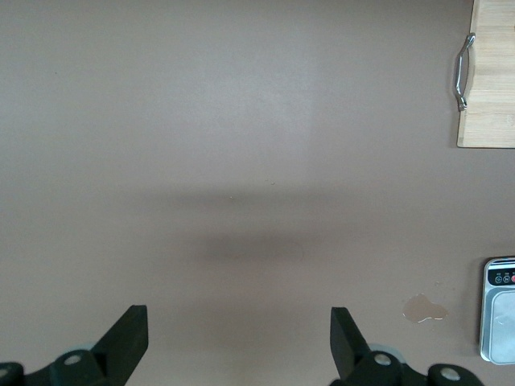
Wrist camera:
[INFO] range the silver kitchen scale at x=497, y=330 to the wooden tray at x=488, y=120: 14.6 inches
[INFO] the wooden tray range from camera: 20.1 inches
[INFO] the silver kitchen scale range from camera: 21.8 inches
